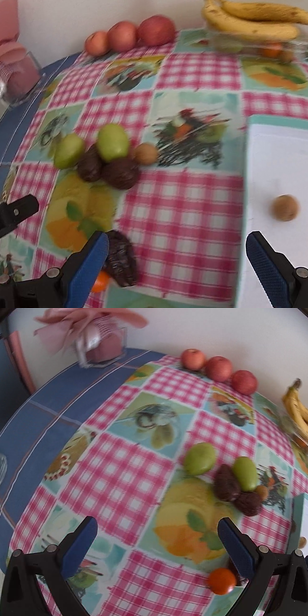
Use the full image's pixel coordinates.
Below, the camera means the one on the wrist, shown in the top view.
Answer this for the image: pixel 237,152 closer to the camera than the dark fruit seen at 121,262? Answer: no
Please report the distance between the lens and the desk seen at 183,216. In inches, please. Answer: Close to 6.7 in.
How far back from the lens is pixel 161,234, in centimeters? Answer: 16.7 cm, roughly.
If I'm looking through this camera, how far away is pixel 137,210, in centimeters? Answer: Maybe 18.7 cm.
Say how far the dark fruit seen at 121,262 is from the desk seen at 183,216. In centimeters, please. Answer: My estimate is 7.1 cm.
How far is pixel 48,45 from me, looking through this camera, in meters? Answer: Looks like 0.480 m.
